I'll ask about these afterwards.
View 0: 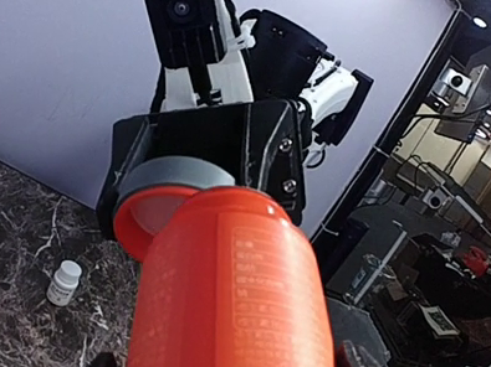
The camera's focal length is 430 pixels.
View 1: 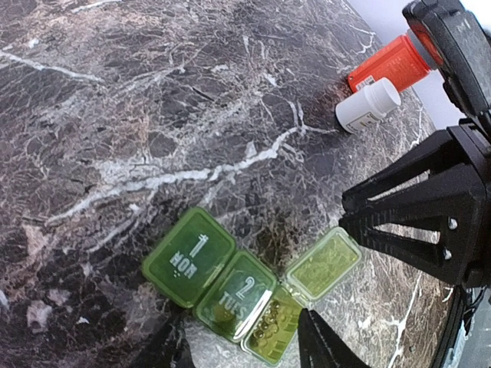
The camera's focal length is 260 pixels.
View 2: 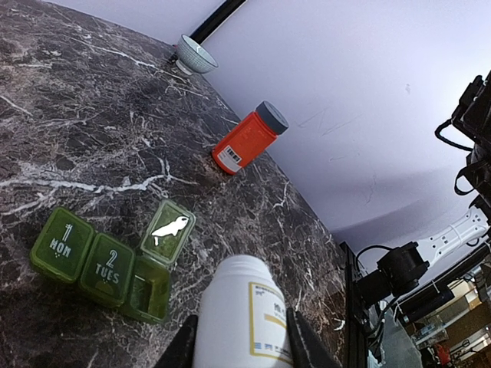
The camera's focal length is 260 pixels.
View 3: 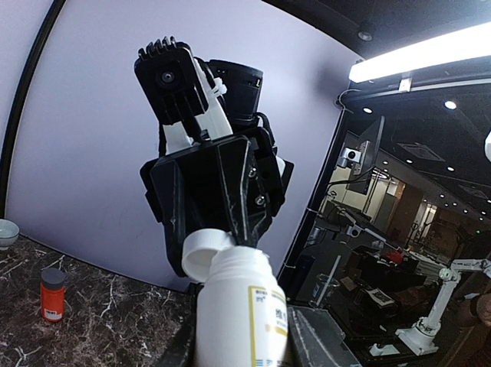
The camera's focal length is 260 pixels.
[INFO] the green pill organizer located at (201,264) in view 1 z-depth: 10.9 centimeters.
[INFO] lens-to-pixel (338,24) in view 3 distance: 210.8 centimeters.
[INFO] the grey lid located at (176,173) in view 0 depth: 14.8 centimeters.
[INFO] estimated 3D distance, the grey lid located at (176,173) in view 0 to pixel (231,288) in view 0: 6.6 centimeters.
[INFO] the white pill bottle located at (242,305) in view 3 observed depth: 7.6 centimeters.
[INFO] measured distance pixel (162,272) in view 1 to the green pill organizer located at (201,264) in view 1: 1.8 centimeters.
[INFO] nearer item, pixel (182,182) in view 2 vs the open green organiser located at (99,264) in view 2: The open green organiser located at (99,264) in view 2.
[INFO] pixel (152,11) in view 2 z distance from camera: 49.9 centimeters.
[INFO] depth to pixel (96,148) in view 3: 69.2 centimeters.
